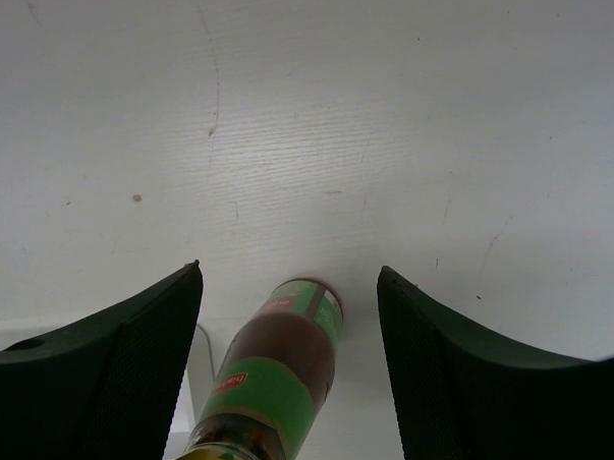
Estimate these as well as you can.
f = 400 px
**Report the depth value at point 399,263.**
0.274 m

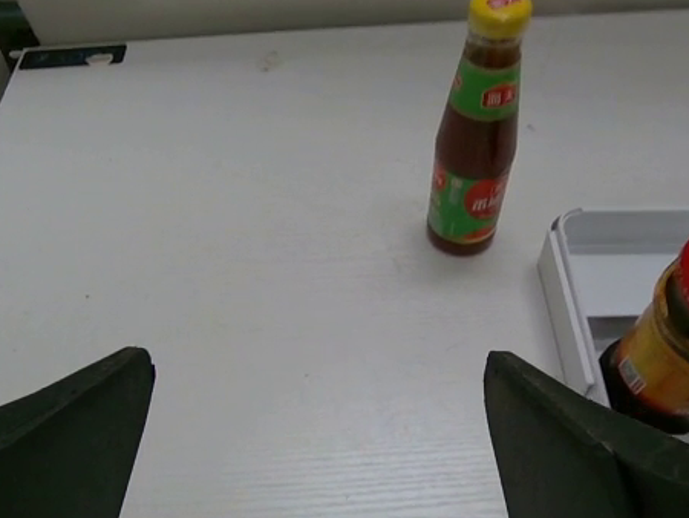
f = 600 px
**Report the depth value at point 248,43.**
0.639 m

